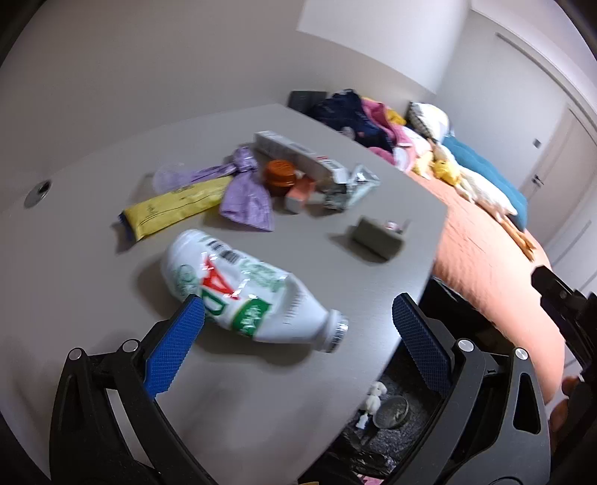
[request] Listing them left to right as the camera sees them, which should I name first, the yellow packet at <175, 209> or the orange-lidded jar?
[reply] the yellow packet
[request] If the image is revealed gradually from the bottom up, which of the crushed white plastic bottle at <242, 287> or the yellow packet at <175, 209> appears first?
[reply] the crushed white plastic bottle
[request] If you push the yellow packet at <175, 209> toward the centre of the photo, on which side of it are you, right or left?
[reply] left
